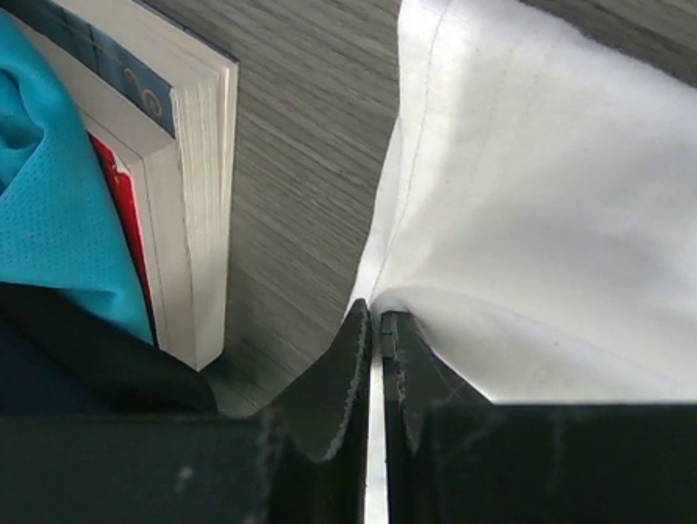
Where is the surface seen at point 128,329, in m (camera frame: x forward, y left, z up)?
(0.202, 0.070, -0.021)

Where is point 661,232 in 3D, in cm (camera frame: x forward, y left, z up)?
(11.6, -6.2, 0.6)

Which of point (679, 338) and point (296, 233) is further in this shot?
point (296, 233)

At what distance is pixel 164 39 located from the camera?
6.89 inches

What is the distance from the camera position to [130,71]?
172 millimetres

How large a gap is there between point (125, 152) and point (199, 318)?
3.57 inches

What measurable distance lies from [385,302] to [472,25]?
68 mm

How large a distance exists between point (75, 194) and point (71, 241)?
0.013m

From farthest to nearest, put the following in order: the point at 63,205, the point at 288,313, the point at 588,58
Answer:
the point at 288,313 > the point at 63,205 > the point at 588,58

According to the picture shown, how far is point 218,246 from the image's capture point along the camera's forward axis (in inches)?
8.78

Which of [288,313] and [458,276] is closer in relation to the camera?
[458,276]

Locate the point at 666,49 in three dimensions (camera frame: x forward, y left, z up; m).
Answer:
(0.103, -0.056, 0.038)

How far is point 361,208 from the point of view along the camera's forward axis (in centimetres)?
17.4

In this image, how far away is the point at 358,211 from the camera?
0.574ft

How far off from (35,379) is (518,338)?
145 millimetres

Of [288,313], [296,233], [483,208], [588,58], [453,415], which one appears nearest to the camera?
[453,415]

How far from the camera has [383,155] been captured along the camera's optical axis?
0.158 m

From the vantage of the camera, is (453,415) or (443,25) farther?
(443,25)

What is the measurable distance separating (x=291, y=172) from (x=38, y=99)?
69 mm

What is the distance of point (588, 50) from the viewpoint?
106 mm

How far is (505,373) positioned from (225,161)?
10.9cm

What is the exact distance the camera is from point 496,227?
13.7 centimetres

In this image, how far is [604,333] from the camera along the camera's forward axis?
0.134 metres
